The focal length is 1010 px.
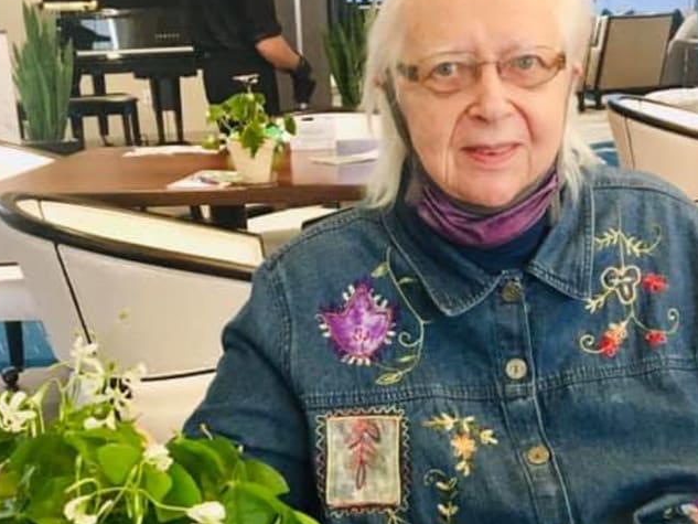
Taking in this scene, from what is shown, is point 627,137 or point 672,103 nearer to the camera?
point 627,137

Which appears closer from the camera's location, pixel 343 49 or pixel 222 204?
pixel 222 204

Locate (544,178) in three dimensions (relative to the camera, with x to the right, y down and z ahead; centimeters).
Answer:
(24, -10, 123)

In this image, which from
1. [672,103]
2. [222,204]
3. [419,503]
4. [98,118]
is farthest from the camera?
[98,118]

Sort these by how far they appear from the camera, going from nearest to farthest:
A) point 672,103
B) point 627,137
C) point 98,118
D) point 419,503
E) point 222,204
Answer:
point 419,503 < point 222,204 < point 627,137 < point 672,103 < point 98,118

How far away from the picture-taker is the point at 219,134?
2.95 metres

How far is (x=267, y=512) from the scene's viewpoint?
78cm

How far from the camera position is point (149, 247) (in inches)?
77.3

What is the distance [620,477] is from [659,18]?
403 inches

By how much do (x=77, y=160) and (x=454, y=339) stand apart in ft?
7.78

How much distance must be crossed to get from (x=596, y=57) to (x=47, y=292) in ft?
29.7

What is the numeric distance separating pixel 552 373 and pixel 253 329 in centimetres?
36

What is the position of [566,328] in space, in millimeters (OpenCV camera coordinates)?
(258, 79, 1186)

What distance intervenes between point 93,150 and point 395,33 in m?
2.57

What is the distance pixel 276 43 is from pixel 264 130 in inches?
44.1

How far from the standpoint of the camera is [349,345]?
46.7 inches

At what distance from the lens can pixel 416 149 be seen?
4.09ft

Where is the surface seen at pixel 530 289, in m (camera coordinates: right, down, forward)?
(0.22, 0.03, 1.19)

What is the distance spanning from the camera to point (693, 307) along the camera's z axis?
3.91ft

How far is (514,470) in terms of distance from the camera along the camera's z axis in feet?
3.74

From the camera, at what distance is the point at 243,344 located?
1200 mm

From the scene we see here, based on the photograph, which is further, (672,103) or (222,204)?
(672,103)

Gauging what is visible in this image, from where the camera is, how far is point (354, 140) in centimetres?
340
